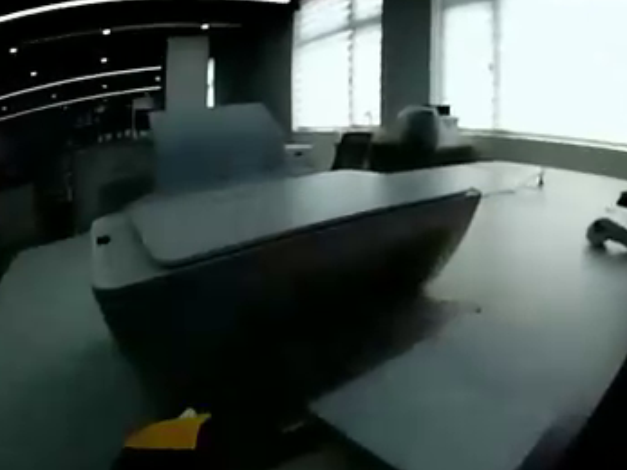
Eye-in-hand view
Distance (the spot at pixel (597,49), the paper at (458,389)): 2.505m
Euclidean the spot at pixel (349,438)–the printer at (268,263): 0.135m
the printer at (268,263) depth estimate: 0.280m
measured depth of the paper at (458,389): 0.249m
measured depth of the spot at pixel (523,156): 2.313m
